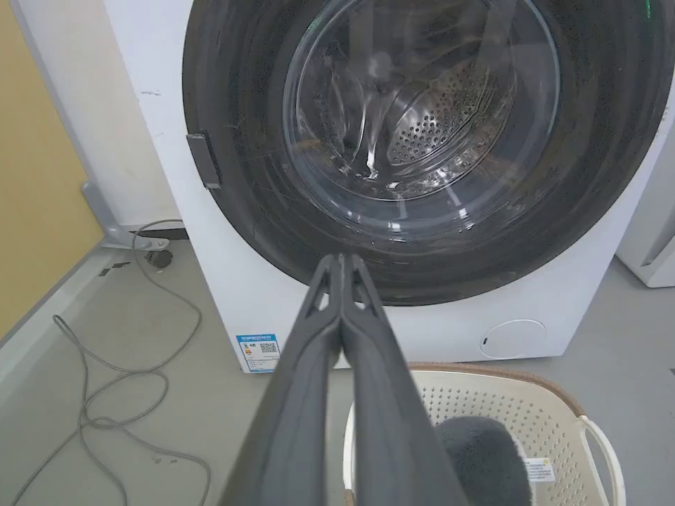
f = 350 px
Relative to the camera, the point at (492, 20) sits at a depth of 33.8 centimeters.
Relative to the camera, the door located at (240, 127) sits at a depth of 36.5 centimeters.
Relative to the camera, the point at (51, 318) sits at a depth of 87.0 centimeters.
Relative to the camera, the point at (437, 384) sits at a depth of 51.5 centimeters.
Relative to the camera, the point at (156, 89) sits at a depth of 35.9 centimeters.
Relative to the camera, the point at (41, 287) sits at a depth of 83.1 centimeters.
